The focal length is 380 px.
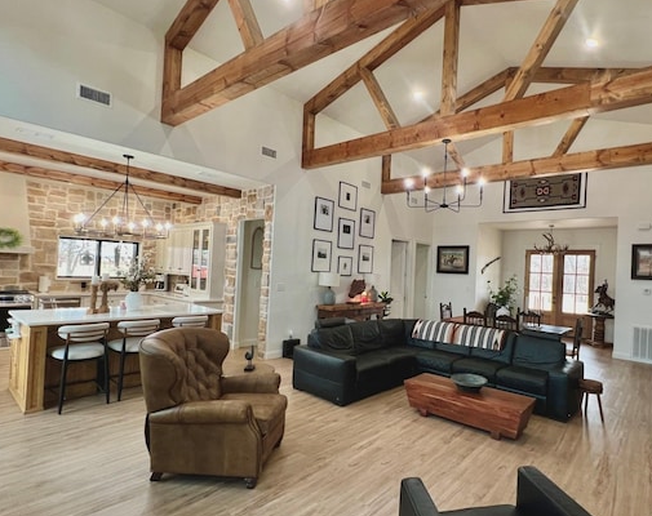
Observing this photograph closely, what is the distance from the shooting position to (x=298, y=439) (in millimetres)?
3446

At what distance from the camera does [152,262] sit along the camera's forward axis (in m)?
8.55

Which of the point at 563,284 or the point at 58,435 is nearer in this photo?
the point at 58,435

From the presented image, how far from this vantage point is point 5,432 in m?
3.43

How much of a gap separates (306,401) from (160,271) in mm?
5055

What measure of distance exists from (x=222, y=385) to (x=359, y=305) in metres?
4.25

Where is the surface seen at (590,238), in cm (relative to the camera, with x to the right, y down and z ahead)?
(631, -48, 877)

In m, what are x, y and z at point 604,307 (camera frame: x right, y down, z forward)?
(6.23, 1.11, 8.23)

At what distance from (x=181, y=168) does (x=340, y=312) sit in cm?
355

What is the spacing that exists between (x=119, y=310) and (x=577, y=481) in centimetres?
519

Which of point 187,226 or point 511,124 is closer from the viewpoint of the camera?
point 511,124

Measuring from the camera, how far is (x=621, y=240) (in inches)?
276

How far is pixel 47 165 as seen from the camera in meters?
5.99

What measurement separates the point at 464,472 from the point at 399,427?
2.88ft

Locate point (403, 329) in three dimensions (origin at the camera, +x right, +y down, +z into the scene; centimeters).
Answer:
(121, 110, 582)

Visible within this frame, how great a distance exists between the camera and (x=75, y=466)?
2.94 metres

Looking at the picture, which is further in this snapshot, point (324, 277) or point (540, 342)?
point (324, 277)

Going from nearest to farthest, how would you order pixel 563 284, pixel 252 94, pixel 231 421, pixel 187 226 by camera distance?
pixel 231 421 → pixel 252 94 → pixel 187 226 → pixel 563 284

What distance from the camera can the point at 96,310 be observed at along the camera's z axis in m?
4.62

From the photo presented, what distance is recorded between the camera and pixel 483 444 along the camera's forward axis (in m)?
3.44

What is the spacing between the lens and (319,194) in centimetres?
693

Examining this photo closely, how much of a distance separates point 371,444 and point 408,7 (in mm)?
3405

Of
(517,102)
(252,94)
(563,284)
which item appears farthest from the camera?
(563,284)
